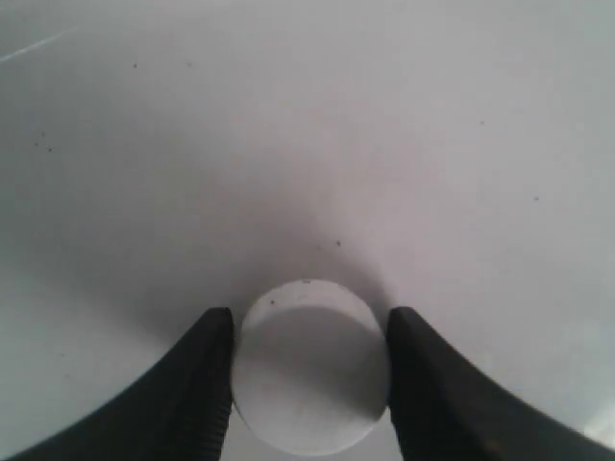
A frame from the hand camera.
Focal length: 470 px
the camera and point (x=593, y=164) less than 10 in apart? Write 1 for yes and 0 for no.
1
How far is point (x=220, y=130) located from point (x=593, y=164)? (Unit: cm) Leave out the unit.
10.2
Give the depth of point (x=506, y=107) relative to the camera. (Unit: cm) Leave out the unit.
12.9
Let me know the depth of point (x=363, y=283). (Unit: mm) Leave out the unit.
135
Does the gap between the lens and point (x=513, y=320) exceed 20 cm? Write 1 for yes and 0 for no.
0
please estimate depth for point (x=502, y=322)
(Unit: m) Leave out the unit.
0.135
